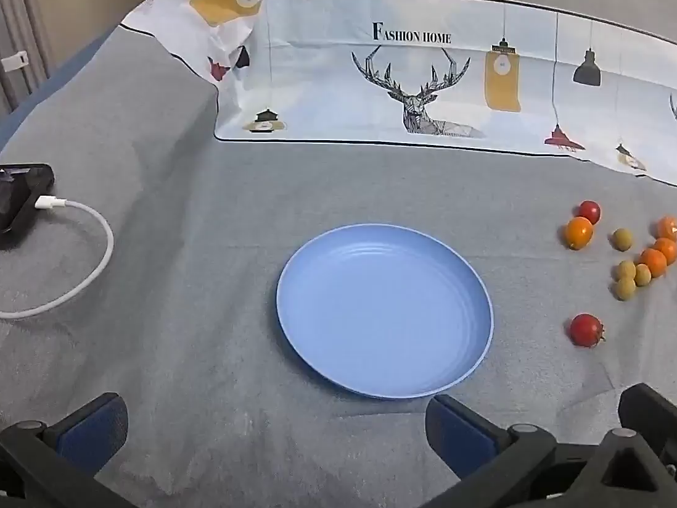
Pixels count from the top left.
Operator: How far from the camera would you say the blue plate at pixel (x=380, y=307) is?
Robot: 41.3 cm
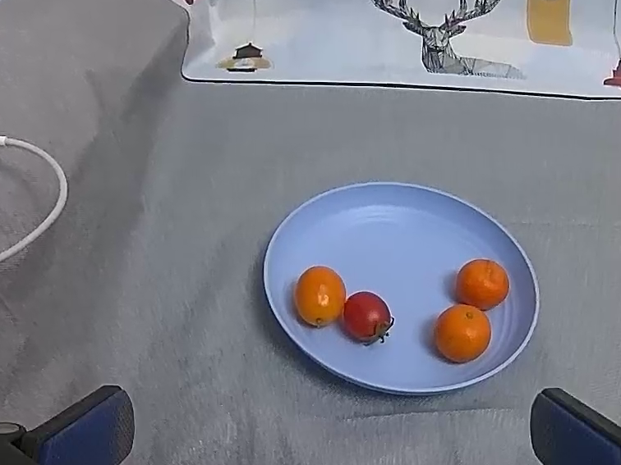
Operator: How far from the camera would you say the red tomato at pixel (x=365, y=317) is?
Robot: 39.4 cm
